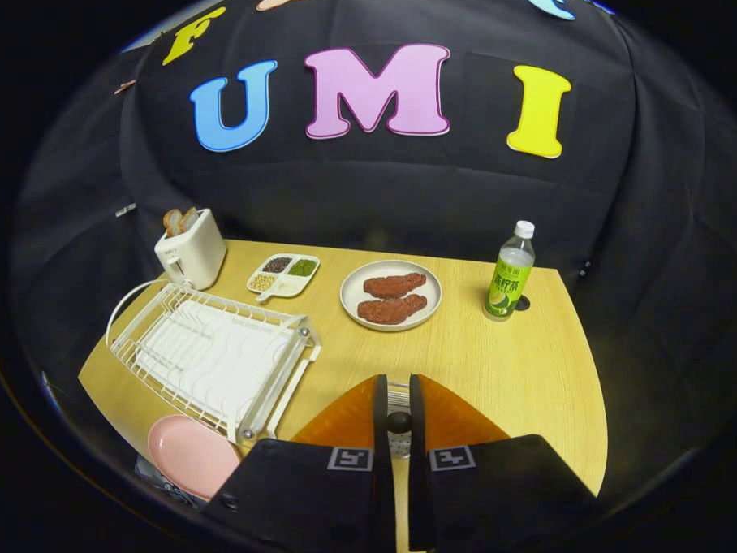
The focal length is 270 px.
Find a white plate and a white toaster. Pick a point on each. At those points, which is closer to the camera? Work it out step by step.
White plate: at (385, 267), depth ≈ 58.3 cm
White toaster: at (190, 253), depth ≈ 46.4 cm
Comparison: 46.4 < 58.3
Answer: white toaster
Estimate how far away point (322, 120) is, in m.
0.530
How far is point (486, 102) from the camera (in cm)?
47.2
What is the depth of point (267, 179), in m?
0.641
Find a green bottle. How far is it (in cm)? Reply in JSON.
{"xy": [515, 261], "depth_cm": 38.9}
